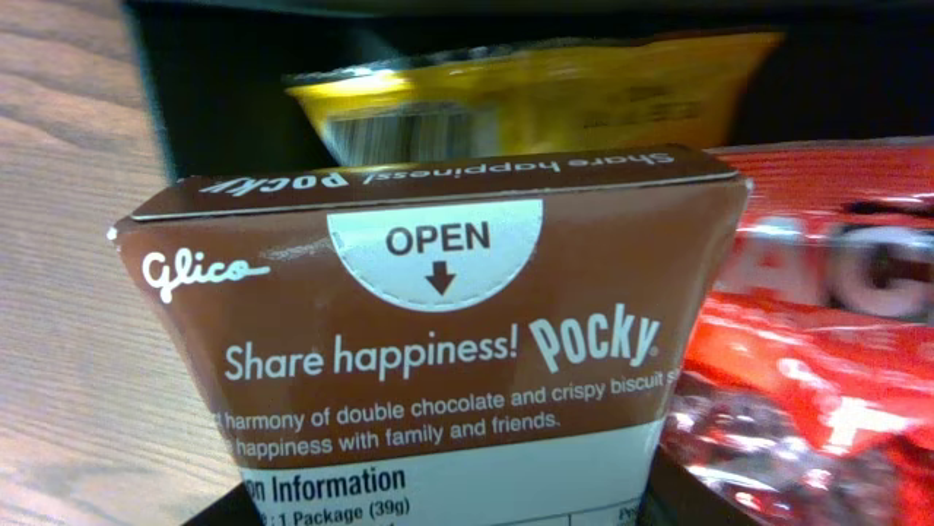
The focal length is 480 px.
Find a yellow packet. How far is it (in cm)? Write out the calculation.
Position in the image: (549, 97)
Edge pixels: (305, 110), (743, 88)
Size in the image = √((743 - 305)² + (110 - 88)²) = 439 px
Real size ≈ 10.1 cm
Depth = focal length · real size / size in the image = 480 · 10.1 / 439 = 11.0 cm
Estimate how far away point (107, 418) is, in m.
0.249
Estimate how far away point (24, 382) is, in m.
0.251
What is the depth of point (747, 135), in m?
0.120
